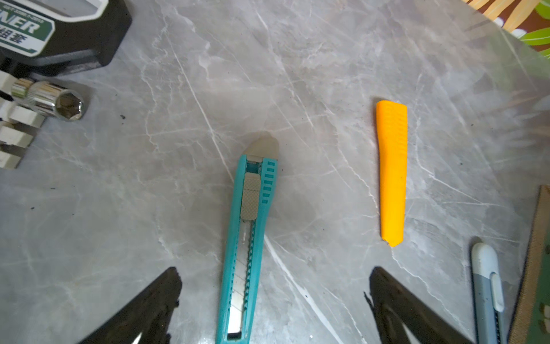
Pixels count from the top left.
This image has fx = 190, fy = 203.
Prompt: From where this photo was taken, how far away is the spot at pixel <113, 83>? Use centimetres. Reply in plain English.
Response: The distance between the lens and the spot at pixel <113, 83> is 15.4cm.

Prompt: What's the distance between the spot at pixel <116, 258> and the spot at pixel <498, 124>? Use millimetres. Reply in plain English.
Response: Measured in 3D, the distance from the spot at pixel <116, 258> to the spot at pixel <498, 124> is 469mm.

